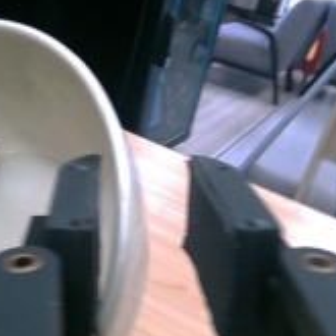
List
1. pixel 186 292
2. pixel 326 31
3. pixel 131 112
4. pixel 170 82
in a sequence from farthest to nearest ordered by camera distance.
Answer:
pixel 326 31
pixel 170 82
pixel 131 112
pixel 186 292

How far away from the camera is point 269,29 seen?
11.252 feet

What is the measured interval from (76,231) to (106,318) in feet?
0.056

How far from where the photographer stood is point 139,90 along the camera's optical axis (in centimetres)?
157.6

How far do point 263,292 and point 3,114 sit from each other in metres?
0.108

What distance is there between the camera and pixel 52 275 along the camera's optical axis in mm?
62

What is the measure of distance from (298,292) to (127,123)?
158.7 centimetres

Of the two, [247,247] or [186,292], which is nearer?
[247,247]

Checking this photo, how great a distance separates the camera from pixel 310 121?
120.23 inches

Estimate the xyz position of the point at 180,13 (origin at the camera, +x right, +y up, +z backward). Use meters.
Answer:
(0.039, 0.578, -1.670)

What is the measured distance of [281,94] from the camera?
12.147 feet

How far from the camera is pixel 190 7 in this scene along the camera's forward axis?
5.704 ft

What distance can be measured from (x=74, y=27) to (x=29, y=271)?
5.053ft

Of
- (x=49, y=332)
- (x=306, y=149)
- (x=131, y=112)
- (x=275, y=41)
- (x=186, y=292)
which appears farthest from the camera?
(x=275, y=41)

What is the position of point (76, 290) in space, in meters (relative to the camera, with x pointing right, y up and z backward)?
(-0.015, -0.020, -0.071)

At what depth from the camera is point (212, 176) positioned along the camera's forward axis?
0.096 m

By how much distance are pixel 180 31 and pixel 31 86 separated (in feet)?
5.530

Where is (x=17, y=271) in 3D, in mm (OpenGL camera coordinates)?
(-22, -15, -62)

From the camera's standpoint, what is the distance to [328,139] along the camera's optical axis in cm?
165.1

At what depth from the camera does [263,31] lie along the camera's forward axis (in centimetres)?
335.7

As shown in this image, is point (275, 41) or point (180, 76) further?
point (275, 41)

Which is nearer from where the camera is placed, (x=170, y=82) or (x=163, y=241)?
(x=163, y=241)

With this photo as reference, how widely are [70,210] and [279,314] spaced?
1.52 inches
